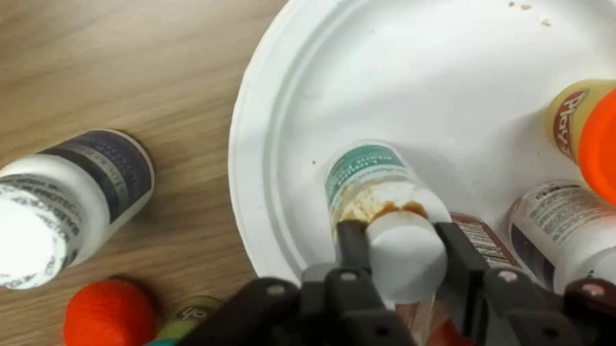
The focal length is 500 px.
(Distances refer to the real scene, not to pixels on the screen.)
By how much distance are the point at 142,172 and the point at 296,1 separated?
0.343 ft

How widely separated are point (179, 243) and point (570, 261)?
182mm

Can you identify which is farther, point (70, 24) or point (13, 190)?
point (70, 24)

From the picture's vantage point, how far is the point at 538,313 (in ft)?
0.339

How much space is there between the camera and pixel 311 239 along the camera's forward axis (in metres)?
0.250

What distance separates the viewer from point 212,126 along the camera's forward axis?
24.3cm

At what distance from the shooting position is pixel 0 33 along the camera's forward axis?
0.775 ft

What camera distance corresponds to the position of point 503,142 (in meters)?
0.237

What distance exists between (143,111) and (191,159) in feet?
0.106

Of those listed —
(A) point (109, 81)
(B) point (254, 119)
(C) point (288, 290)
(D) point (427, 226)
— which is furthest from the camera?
(A) point (109, 81)

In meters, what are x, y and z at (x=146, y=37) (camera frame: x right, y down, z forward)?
(-0.075, -0.063, 0.233)

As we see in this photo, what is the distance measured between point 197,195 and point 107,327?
0.075 metres

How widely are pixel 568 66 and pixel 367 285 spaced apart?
0.163m

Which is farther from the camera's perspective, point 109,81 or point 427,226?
point 109,81

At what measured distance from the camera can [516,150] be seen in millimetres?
238

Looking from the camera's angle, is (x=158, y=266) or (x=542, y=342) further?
(x=158, y=266)

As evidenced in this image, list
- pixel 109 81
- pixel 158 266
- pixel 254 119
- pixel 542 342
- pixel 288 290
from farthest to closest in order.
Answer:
pixel 158 266 → pixel 109 81 → pixel 254 119 → pixel 288 290 → pixel 542 342

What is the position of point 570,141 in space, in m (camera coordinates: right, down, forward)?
(0.106, -0.013, 0.201)

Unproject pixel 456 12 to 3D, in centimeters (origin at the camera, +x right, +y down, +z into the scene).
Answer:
(6.5, -7.1, 22.1)

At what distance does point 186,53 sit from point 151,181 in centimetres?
6.5

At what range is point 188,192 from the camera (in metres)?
0.253

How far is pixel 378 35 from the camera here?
225mm

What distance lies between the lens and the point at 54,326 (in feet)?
0.917
